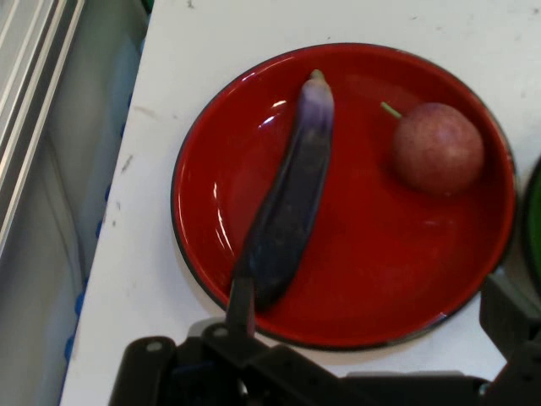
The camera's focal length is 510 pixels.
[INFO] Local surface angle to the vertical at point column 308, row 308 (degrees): 73°
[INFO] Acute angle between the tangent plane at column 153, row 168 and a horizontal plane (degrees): 0°
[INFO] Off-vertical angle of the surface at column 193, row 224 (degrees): 28°
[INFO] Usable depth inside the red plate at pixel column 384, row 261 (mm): 35 millimetres
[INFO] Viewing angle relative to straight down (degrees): 27°
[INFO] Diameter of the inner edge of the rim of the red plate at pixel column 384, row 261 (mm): 230 millimetres
